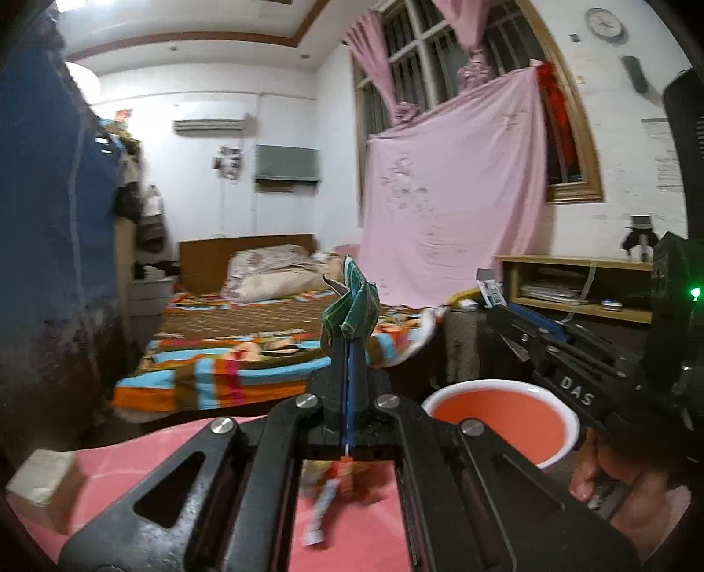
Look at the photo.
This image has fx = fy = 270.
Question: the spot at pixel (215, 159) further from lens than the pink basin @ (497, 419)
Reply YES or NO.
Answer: YES.

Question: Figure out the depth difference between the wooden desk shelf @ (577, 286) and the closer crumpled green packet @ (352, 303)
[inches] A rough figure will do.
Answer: Around 19 inches deeper.

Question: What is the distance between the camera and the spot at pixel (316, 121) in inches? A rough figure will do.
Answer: 110 inches from the camera.

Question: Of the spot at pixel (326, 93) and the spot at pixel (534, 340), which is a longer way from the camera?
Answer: The farther one is the spot at pixel (326, 93).

